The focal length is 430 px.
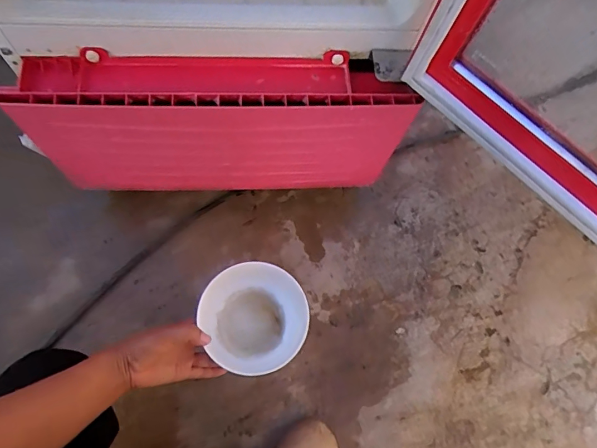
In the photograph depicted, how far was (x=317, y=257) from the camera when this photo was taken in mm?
813

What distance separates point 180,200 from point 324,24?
436mm

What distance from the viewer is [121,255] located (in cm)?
76.6

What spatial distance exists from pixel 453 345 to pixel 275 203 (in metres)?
0.418

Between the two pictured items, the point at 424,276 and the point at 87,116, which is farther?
the point at 424,276

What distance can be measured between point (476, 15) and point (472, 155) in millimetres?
536

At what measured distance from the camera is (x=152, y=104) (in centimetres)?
52.5

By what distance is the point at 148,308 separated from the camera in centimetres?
75.9

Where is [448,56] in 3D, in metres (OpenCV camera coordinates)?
(0.163, -0.184, 0.479)

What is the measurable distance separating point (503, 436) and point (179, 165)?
27.52 inches

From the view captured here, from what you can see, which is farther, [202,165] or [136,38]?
[202,165]

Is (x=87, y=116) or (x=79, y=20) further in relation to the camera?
(x=87, y=116)

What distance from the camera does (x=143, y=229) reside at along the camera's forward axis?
0.795m

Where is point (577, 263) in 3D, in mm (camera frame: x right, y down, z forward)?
(545, 78, 864)

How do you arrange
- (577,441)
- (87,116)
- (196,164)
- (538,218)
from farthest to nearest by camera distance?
1. (538,218)
2. (577,441)
3. (196,164)
4. (87,116)

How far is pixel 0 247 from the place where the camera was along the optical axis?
2.506 feet

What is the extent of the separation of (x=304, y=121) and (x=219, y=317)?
291 millimetres

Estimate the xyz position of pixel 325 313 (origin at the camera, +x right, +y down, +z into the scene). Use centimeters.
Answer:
(4.8, 16.1, 78.5)

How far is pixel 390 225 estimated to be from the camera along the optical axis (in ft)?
2.808

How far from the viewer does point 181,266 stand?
2.536 ft

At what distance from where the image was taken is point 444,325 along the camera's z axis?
79.7 cm

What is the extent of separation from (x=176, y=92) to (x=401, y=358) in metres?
0.573

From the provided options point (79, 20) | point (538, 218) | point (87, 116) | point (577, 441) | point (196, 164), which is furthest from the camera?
point (538, 218)
